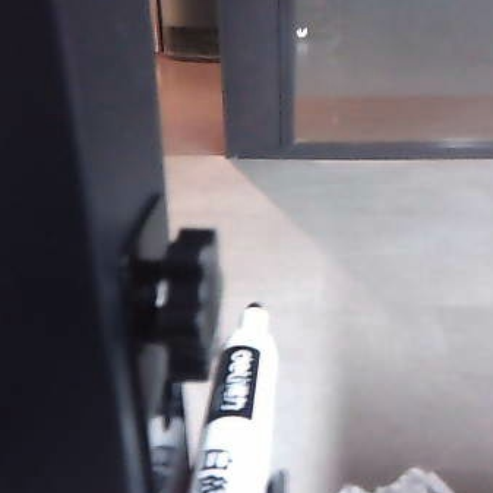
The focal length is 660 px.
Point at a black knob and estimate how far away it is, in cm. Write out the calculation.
Position in the image: (177, 287)
Opposite edges: (177, 236), (177, 381)
Size in the image = 381 - 236 = 145 px
True size: about 2.2 cm
Distance = focal length * true size / size in the image = 660 * 2.2 / 145 = 10.0 cm
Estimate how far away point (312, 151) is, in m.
2.547
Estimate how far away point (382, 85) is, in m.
2.414
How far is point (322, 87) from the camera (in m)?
2.443
